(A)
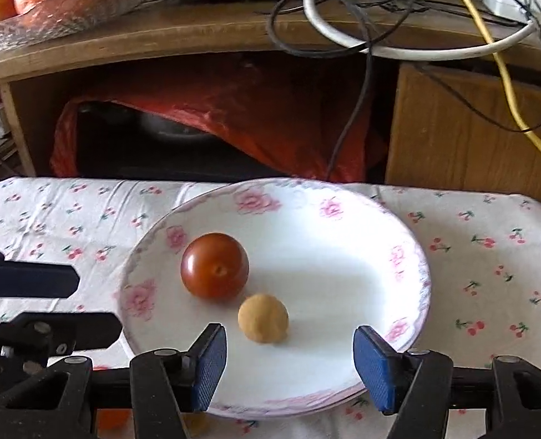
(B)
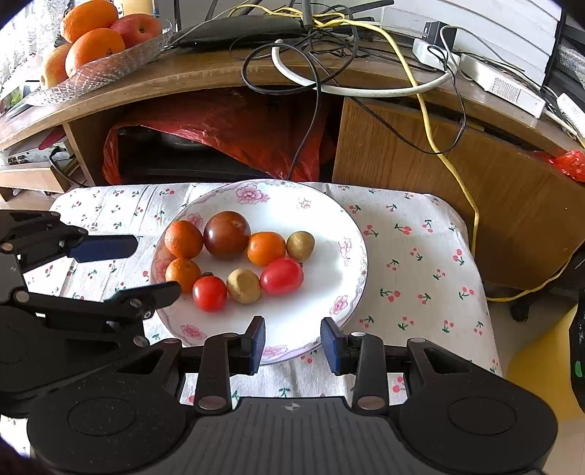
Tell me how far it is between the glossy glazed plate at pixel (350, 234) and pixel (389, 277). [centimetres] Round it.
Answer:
It comes to 6 centimetres.
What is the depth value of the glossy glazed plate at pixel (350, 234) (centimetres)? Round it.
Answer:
It's about 23 centimetres away.
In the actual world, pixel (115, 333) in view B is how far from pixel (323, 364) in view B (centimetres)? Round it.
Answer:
Roughly 15 centimetres in a straight line.
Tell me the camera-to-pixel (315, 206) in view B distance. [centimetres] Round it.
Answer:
It's about 25 centimetres away.
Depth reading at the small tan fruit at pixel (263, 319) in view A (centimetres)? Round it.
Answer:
The depth is 22 centimetres.
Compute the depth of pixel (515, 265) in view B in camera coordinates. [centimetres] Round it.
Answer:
Roughly 33 centimetres from the viewpoint.
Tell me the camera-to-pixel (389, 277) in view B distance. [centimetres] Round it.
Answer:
It's about 24 centimetres away.
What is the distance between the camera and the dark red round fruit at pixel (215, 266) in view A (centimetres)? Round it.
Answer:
24 centimetres, roughly.
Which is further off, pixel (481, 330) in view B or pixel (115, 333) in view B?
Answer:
It's pixel (481, 330) in view B.
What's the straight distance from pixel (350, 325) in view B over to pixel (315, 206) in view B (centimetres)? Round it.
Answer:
They're about 11 centimetres apart.
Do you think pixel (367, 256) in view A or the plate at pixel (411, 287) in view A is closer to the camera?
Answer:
That's the plate at pixel (411, 287) in view A.
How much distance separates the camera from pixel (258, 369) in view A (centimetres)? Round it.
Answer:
About 21 centimetres from the camera.
